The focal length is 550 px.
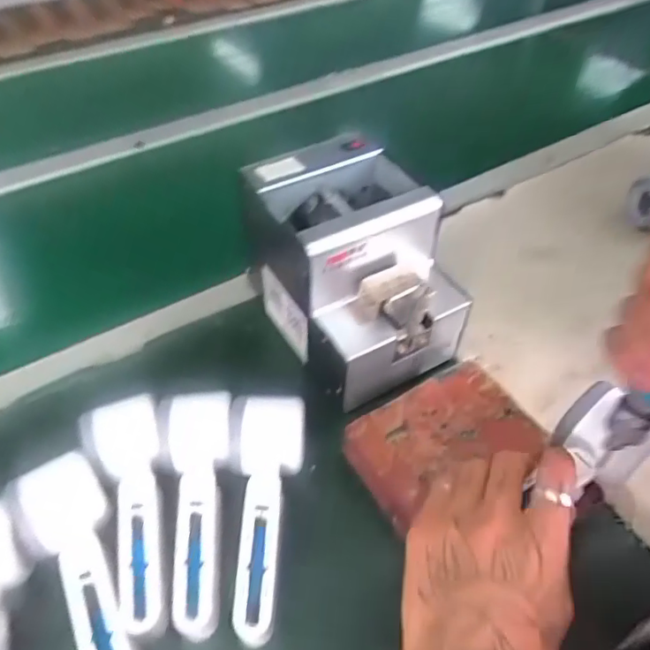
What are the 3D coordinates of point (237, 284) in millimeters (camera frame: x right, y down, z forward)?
(-89, -41, 562)

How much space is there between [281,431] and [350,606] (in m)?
0.13

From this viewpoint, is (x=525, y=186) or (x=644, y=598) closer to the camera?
(x=644, y=598)

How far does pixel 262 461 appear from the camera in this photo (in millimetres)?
401

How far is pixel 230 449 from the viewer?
406 millimetres

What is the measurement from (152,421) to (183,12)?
40.40 inches

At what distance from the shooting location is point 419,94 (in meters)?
1.06

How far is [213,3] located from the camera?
1.13 metres

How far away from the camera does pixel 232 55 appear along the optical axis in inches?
53.61

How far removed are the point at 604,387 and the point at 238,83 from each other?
1420 millimetres

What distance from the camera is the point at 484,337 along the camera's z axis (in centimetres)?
53.3

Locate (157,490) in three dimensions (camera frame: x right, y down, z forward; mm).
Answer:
(-117, 116, 388)

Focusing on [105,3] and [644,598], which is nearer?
[644,598]

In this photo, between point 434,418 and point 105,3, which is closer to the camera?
point 434,418

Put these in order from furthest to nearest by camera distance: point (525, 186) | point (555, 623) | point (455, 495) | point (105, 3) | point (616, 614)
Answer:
point (105, 3) > point (525, 186) > point (616, 614) > point (455, 495) > point (555, 623)

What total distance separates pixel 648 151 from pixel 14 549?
2.815ft

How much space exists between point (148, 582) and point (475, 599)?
19.9 centimetres

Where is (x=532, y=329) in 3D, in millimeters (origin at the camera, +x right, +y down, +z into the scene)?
(201, 5, 539)

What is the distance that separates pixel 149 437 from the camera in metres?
0.41

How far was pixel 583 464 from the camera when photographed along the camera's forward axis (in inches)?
13.82

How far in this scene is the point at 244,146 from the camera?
2.718ft

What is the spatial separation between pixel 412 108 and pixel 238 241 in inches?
17.73

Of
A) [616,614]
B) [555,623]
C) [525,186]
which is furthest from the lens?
[525,186]
